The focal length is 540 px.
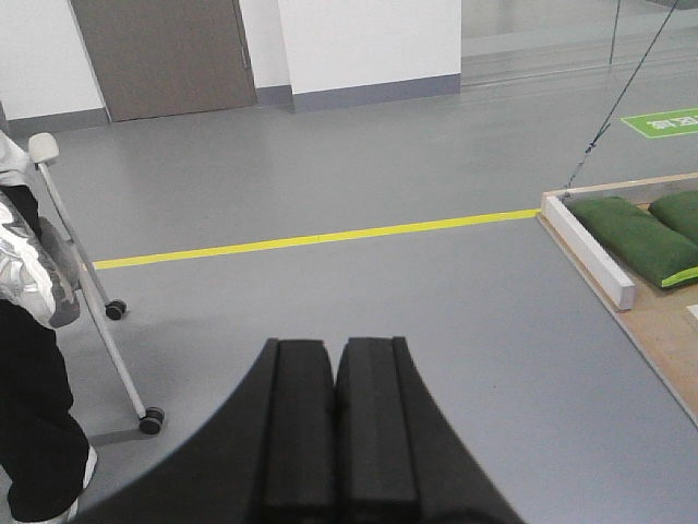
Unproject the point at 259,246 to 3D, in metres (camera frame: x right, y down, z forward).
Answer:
(-0.286, 0.032, 1.974)

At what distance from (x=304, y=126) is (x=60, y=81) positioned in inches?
62.78

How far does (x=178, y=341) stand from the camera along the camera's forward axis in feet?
5.14

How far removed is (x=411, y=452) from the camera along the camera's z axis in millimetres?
88

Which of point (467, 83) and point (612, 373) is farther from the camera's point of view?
point (467, 83)

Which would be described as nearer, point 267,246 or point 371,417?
point 371,417

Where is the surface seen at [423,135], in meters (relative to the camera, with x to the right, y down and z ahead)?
(0.431, -0.505, 2.686)

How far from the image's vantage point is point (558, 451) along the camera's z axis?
110.6 centimetres

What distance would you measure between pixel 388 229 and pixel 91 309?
1.08 m

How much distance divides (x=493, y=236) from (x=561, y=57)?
194.1 cm

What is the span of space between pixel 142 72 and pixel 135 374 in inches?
95.64

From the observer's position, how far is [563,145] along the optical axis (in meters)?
2.38

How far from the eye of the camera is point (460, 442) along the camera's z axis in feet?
0.31

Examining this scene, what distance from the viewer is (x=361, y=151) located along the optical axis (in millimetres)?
2618

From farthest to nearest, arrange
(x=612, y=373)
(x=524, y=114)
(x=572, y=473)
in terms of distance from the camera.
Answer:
1. (x=524, y=114)
2. (x=612, y=373)
3. (x=572, y=473)

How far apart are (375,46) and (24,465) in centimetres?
268.4

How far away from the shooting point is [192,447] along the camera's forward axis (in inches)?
3.47

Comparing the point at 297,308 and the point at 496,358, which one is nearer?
the point at 496,358

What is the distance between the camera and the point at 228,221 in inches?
85.39

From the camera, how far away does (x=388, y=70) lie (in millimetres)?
3141

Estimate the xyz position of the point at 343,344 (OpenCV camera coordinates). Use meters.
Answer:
(0.016, 0.293, 1.478)

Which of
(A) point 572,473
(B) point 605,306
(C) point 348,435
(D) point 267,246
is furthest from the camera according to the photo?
(D) point 267,246

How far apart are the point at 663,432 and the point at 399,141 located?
1810 millimetres
